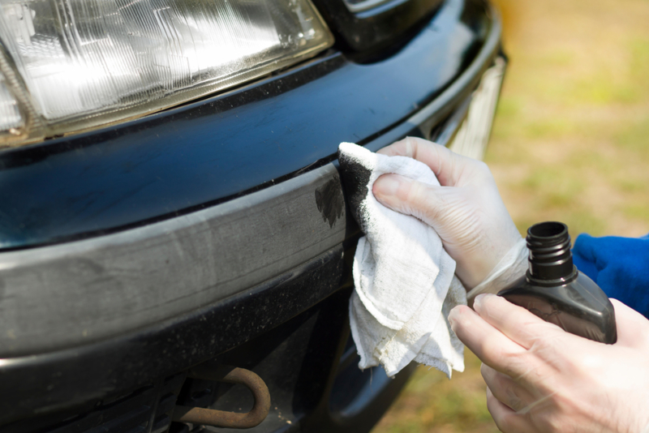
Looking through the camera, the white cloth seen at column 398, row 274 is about 64.9 cm away.
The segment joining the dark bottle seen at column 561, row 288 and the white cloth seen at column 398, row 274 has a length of 12.4 cm.
